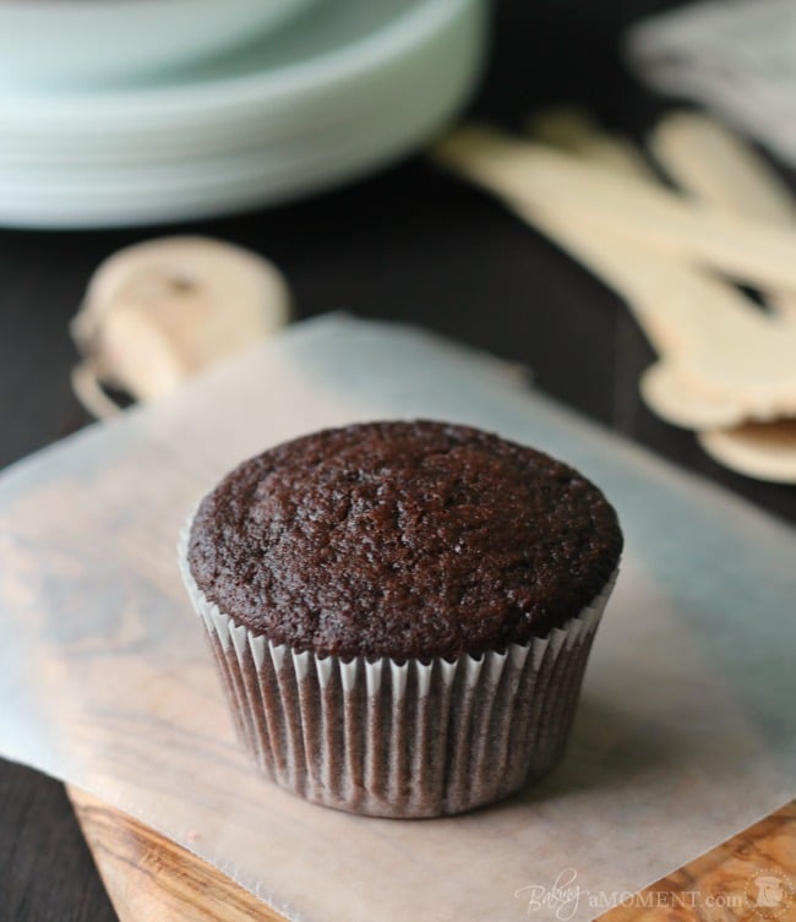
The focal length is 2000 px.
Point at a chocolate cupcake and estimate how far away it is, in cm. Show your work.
Pixel: (401, 612)
Opposite edges: (195, 605), (599, 616)
Span in pixels = √((599 − 195)² + (616 − 605)²) = 404 px
True span ≈ 6.6 cm
Depth = focal length × true span / span in pixels = 2000 × 6.6 / 404 = 32.7 cm
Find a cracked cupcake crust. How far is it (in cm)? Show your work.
Pixel: (402, 541)
Opposite edges: (189, 545), (619, 541)
Span in pixels = √((619 − 189)² + (545 − 541)²) = 430 px
True span ≈ 6.9 cm
Depth = focal length × true span / span in pixels = 2000 × 6.9 / 430 = 32.1 cm
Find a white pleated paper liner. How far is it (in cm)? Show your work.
Pixel: (399, 716)
Opposite edges: (230, 705), (568, 724)
Span in pixels = √((568 − 230)² + (724 − 705)²) = 339 px
True span ≈ 5.5 cm
Depth = focal length × true span / span in pixels = 2000 × 5.5 / 339 = 32.4 cm
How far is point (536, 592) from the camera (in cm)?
31.5
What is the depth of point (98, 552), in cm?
38.7
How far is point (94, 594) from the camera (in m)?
0.38
